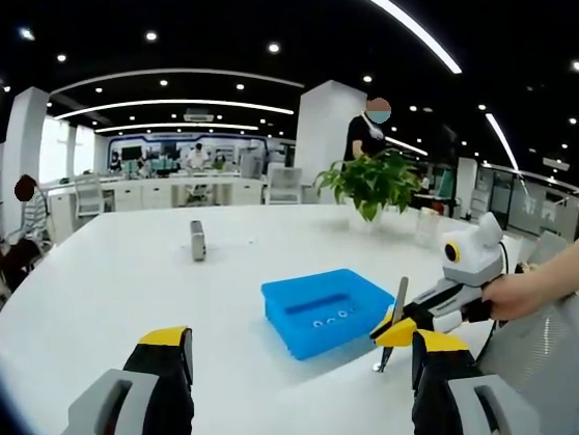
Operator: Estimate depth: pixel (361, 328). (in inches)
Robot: 10.3 inches.
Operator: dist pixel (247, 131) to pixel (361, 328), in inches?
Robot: 216.7 inches.
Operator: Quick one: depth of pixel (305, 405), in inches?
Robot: 6.3 inches.
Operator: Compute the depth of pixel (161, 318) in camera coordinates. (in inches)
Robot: 10.5 inches.
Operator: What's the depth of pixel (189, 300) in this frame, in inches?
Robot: 12.8 inches.
